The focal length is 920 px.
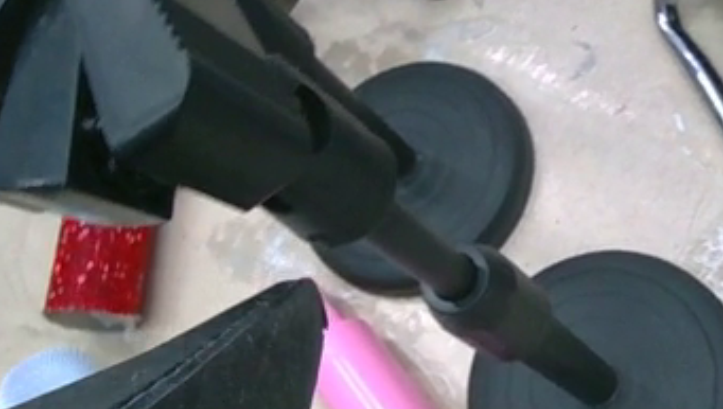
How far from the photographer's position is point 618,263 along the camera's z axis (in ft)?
1.147

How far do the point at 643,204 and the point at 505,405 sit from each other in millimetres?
99

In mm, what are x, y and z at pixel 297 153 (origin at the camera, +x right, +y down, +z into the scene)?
(-8, -7, 130)

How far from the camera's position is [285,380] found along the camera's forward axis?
137mm

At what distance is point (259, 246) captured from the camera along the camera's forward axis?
452mm

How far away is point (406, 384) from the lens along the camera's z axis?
0.364 m

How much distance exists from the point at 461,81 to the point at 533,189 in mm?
61

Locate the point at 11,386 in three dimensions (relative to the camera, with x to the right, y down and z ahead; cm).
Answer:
(-14.0, 7.5, 42.7)

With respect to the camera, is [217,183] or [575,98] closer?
[217,183]

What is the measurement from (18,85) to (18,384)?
32.6 cm

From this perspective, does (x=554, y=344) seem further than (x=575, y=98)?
No

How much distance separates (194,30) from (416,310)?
291mm

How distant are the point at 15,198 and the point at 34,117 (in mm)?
11

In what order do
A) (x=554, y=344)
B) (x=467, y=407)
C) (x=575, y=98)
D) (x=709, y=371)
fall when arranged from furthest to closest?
(x=575, y=98)
(x=467, y=407)
(x=709, y=371)
(x=554, y=344)

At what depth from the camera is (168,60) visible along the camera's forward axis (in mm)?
112

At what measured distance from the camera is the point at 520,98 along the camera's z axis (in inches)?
16.31

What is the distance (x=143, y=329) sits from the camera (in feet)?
1.525

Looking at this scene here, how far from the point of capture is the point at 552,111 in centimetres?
40.4

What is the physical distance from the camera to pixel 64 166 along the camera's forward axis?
120mm

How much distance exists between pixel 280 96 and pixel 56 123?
0.028 m

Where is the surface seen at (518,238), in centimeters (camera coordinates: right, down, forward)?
(6.7, 1.4, 38.9)

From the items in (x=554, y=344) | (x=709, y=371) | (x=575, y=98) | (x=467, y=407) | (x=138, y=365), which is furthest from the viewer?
(x=575, y=98)
